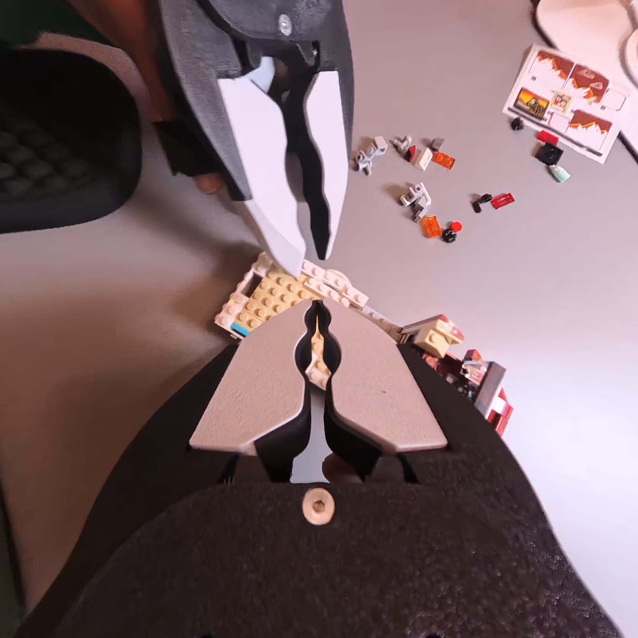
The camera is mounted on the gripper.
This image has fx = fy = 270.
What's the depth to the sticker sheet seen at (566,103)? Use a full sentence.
The range from the camera to the sticker sheet seen at (566,103) is 236 mm.
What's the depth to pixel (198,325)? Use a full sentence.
The range from the camera to pixel (198,325) is 183 mm.
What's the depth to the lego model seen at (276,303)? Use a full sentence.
The range from the camera to the lego model seen at (276,303) is 170 mm.
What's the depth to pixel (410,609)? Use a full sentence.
The range from the camera to pixel (410,609) is 39 mm.
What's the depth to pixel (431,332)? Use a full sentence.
The range from the camera to pixel (431,332) is 138 mm.
